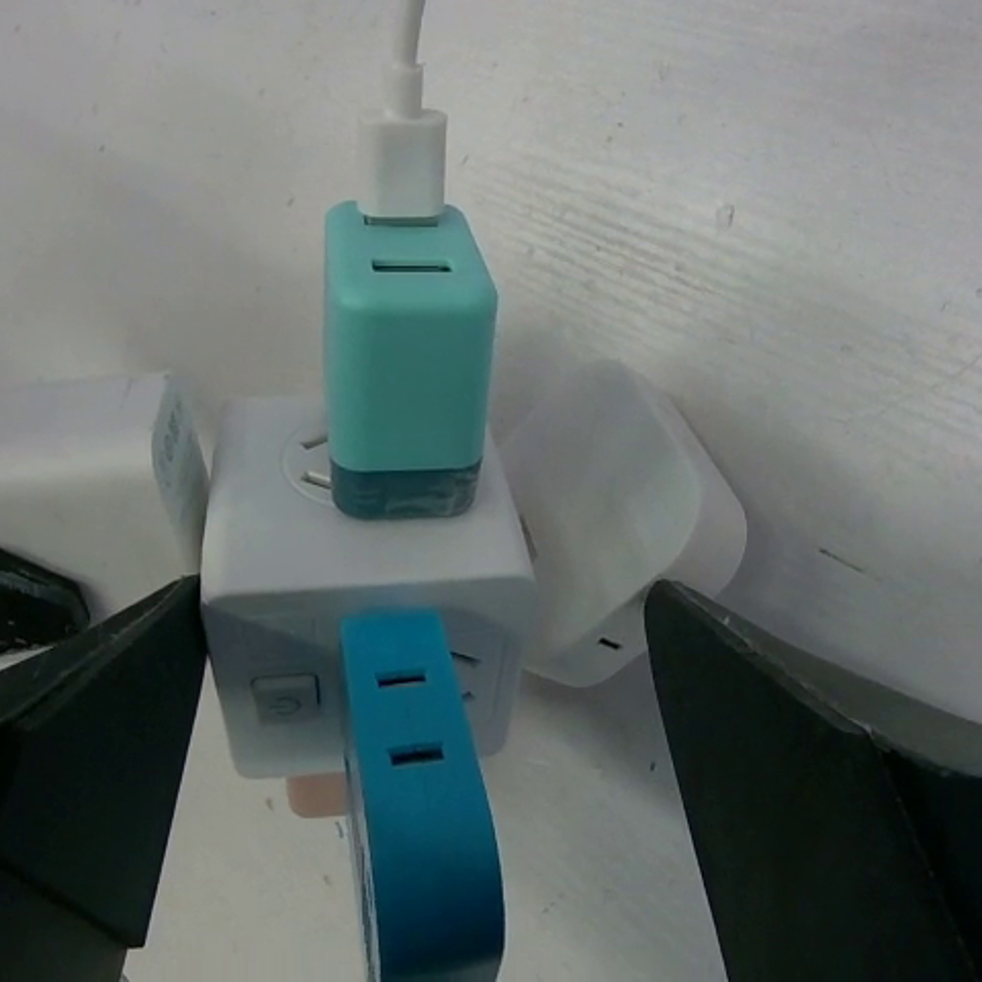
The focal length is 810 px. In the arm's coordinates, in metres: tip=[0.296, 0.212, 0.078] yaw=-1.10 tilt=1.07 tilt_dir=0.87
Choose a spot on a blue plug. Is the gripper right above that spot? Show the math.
Blue plug: pixel (416, 819)
Where the gripper would land: (430, 600)
Gap right in the image ≈ 0.027 m
Gap up in the image ≈ -0.025 m
Image right, in the arm's axes = (cos(yaw), sin(yaw)) = (cos(-1.10), sin(-1.10)) = (0.454, -0.891)
Image up, in the arm's axes = (-sin(yaw), cos(yaw)) = (0.891, 0.454)
Move = gap right × image right + gap up × image up = 0.027 × (0.454, -0.891) + (-0.025) × (0.891, 0.454) = (-0.010, -0.035) m
Goal = tip + move = (0.296, 0.212) + (-0.010, -0.035) = (0.286, 0.177) m
Distance to move = √((-0.010)² + (-0.035)²) = 0.036 m
Lined up (within 0.02 m)? 0.036 ≥ 0.02, so no
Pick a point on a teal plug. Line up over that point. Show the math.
Teal plug: pixel (408, 348)
Where the gripper would land: (430, 600)
Gap right in the image ≈ 0.015 m (measured parallel to the ground, though from here the point appears left of the landing spot)
Gap up in the image ≈ 0.039 m
Image right, in the arm's axes = (cos(yaw), sin(yaw)) = (cos(-1.10), sin(-1.10)) = (0.454, -0.891)
Image up, in the arm's axes = (-sin(yaw), cos(yaw)) = (0.891, 0.454)
Move = gap right × image right + gap up × image up = 0.015 × (0.454, -0.891) + 0.039 × (0.891, 0.454) = (0.042, 0.004) m
Goal = tip + move = (0.296, 0.212) + (0.042, 0.004) = (0.338, 0.216) m
Distance to move = √(0.042² + 0.004²) = 0.042 m
Lined up to begin with (within 0.02 m)? 0.042 ≥ 0.02, so no
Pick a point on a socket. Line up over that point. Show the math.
Socket: pixel (258, 563)
Where the gripper would land: (430, 600)
Gap right in the image ≈ -0.016 m
Gap up in the image ≈ 0.007 m
Image right, in the arm's axes = (cos(yaw), sin(yaw)) = (cos(-1.10), sin(-1.10)) = (0.454, -0.891)
Image up, in the arm's axes = (-sin(yaw), cos(yaw)) = (0.891, 0.454)
Move = gap right × image right + gap up × image up = -0.016 × (0.454, -0.891) + 0.007 × (0.891, 0.454) = (-0.001, 0.017) m
Goal = tip + move = (0.296, 0.212) + (-0.001, 0.017) = (0.295, 0.229) m
Distance to move = √((-0.001)² + 0.017²) = 0.017 m
Lined up to begin with (within 0.02 m)? 0.017 < 0.02, so yes
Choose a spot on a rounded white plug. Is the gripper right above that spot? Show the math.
Rounded white plug: pixel (616, 512)
Where the gripper would land: (430, 600)
Gap right in the image ≈ 0.024 m
Gap up in the image ≈ 0.017 m
Image right, in the arm's axes = (cos(yaw), sin(yaw)) = (cos(-1.10), sin(-1.10)) = (0.454, -0.891)
Image up, in the arm's axes = (-sin(yaw), cos(yaw)) = (0.891, 0.454)
Move = gap right × image right + gap up × image up = 0.024 × (0.454, -0.891) + 0.017 × (0.891, 0.454) = (0.026, -0.014) m
Goal = tip + move = (0.296, 0.212) + (0.026, -0.014) = (0.322, 0.198) m
Distance to move = √(0.026² + (-0.014)²) = 0.030 m
Lined up (within 0.02 m)? 0.030 ≥ 0.02, so no
